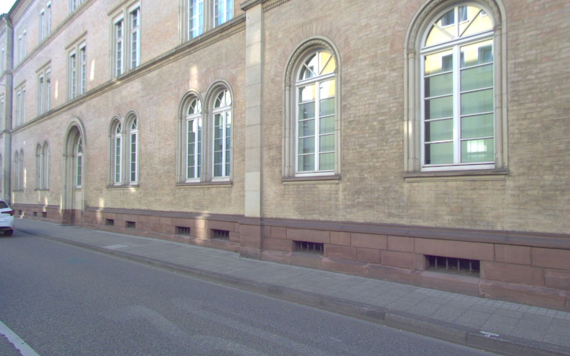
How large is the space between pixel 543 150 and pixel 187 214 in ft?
29.8

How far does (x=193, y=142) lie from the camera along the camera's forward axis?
12448 millimetres

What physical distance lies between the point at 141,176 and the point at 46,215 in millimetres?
11740

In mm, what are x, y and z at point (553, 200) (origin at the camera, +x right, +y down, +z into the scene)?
(3512, 292, 5064)

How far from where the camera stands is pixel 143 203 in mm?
13478

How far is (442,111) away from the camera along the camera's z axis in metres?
6.82

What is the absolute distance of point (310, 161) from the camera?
881cm

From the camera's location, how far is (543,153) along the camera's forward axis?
5.20 m

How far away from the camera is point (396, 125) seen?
6637 millimetres

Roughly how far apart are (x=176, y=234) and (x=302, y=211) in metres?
5.44

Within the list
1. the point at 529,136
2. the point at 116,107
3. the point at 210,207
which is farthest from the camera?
the point at 116,107

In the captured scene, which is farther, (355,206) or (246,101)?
(246,101)

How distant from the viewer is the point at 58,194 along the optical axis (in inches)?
788

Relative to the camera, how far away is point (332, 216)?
7482 mm

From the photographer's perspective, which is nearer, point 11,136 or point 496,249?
point 496,249

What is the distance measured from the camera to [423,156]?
6499mm

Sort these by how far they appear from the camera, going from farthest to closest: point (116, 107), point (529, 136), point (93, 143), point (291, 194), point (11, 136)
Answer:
point (11, 136) → point (93, 143) → point (116, 107) → point (291, 194) → point (529, 136)

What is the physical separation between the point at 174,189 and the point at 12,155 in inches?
867

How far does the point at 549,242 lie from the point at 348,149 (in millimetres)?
3462

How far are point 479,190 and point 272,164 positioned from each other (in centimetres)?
434

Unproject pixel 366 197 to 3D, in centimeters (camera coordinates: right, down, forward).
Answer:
(148, 34, 700)

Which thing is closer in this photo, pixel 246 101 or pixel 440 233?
pixel 440 233

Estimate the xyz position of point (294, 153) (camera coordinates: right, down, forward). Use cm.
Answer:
(20, -52, 841)
